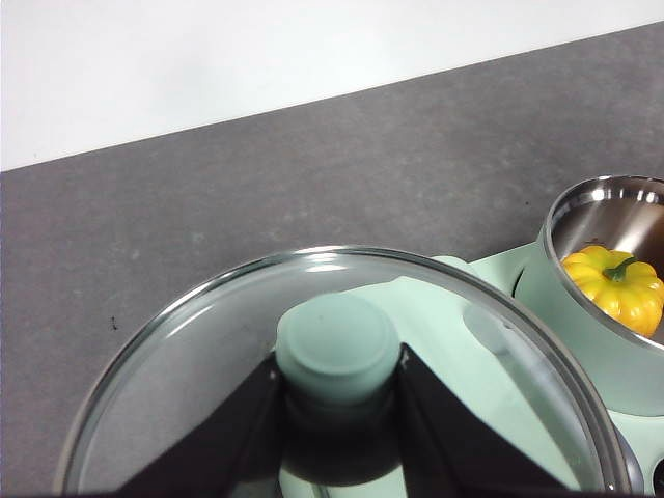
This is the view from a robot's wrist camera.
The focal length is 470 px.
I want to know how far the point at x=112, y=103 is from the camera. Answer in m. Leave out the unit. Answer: 0.579
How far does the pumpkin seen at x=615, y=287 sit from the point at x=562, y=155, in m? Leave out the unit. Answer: 0.308
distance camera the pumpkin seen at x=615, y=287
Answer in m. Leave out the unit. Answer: 0.341
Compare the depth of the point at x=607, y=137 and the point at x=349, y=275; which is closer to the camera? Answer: point at x=349, y=275
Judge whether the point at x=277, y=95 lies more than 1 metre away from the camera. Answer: no
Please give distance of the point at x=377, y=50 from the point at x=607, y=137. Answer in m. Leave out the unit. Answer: 0.329
